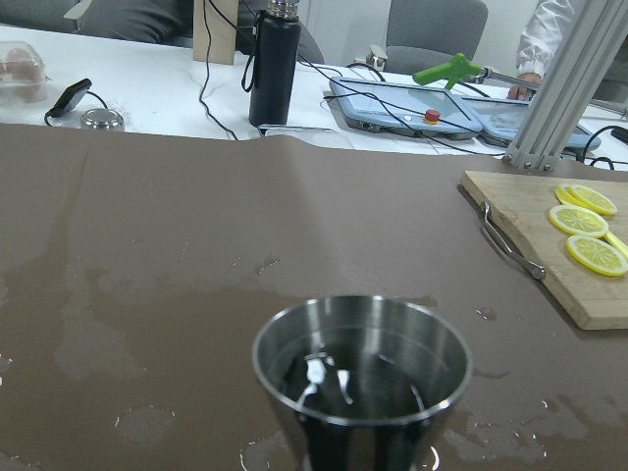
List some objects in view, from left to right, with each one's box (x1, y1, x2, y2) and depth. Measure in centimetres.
clear plastic container: [0, 41, 46, 104]; 72.5 cm
wooden block: [193, 0, 238, 65]; 102.3 cm
black water bottle: [249, 0, 300, 127]; 72.6 cm
gray office chair: [384, 0, 488, 74]; 205.2 cm
green plastic handle: [412, 53, 483, 89]; 106.8 cm
wooden cutting board: [461, 171, 628, 330]; 51.0 cm
yellow lemon slice: [549, 205, 608, 237]; 48.9 cm
yellow lemon slice: [554, 184, 582, 206]; 54.1 cm
yellow lemon slice: [566, 236, 628, 277]; 43.8 cm
yellow lemon slice: [567, 184, 617, 215]; 53.6 cm

